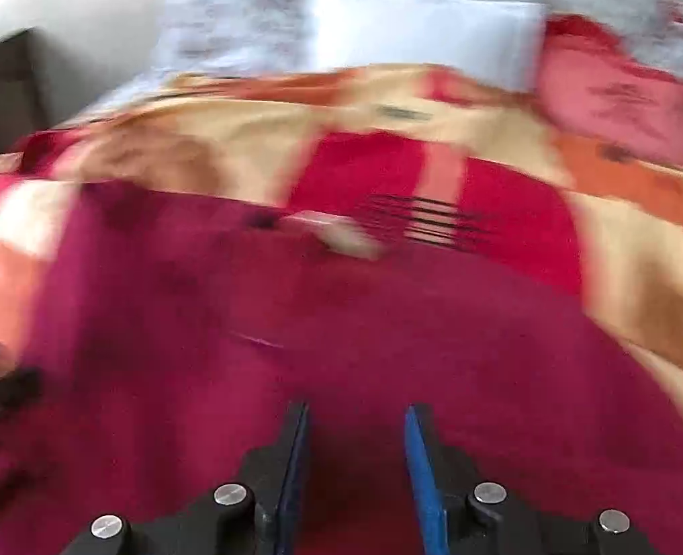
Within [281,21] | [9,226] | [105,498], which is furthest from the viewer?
[281,21]

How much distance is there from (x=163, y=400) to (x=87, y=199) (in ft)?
0.53

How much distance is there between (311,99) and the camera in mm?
416

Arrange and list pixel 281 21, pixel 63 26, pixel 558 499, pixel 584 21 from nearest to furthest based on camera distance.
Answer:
pixel 558 499 < pixel 584 21 < pixel 281 21 < pixel 63 26

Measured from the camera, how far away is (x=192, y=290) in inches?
8.23

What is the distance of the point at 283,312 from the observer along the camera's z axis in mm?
192

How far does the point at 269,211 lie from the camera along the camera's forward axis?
0.837 ft

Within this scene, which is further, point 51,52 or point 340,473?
point 51,52

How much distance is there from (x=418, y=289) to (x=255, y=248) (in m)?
0.09

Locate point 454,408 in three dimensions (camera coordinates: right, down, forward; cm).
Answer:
(4.5, 5.2, 15.5)

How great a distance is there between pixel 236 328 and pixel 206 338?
16 mm

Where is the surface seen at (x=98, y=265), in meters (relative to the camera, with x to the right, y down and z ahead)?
(-0.144, -0.010, 0.216)

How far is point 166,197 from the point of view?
9.95 inches

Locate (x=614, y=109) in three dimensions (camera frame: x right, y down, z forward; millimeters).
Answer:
(450, -291, 542)

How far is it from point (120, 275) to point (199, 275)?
52mm

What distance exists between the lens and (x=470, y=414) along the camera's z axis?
154mm

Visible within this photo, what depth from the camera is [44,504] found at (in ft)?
0.47

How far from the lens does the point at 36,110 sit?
1367 millimetres

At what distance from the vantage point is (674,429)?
0.14 meters

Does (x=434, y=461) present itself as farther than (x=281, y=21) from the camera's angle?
No

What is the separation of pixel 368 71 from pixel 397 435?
44.1cm
